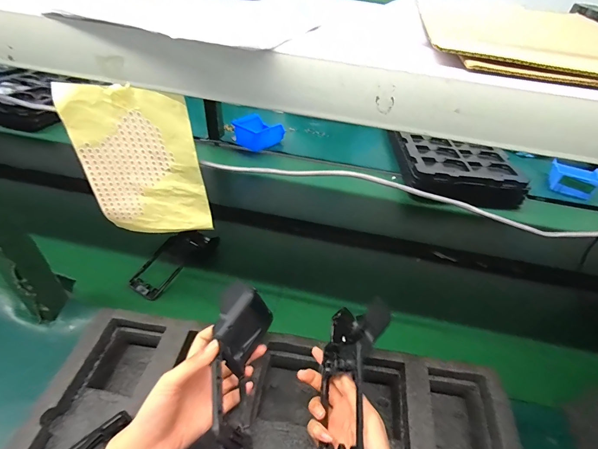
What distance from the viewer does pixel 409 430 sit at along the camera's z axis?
0.403 meters

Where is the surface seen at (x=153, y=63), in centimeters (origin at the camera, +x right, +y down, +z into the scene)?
(-12.6, -14.1, 29.6)

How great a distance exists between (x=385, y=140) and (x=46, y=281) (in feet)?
3.481

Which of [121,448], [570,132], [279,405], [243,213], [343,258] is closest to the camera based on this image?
[570,132]

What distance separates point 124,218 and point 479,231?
81.2 centimetres

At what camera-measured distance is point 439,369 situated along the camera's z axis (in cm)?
46.3

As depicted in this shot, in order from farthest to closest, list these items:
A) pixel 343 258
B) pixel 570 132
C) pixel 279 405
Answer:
1. pixel 343 258
2. pixel 279 405
3. pixel 570 132

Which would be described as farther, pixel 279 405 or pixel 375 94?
pixel 279 405

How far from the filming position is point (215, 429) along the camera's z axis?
0.993ft

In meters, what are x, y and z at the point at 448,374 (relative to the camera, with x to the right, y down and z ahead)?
(0.218, 0.216, 0.467)

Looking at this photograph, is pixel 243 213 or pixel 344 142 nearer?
pixel 243 213

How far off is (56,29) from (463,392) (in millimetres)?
644

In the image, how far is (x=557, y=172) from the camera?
97.6cm

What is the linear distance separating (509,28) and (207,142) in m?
0.848

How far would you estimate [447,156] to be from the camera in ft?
3.294

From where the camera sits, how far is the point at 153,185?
39.1 cm

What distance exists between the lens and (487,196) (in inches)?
35.39

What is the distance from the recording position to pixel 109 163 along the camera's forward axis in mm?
371

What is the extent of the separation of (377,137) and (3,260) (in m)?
1.078

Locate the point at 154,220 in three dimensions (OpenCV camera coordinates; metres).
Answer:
(-0.178, -0.005, 0.423)

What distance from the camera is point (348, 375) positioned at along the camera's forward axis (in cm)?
38.6

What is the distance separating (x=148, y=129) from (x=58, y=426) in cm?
37.9
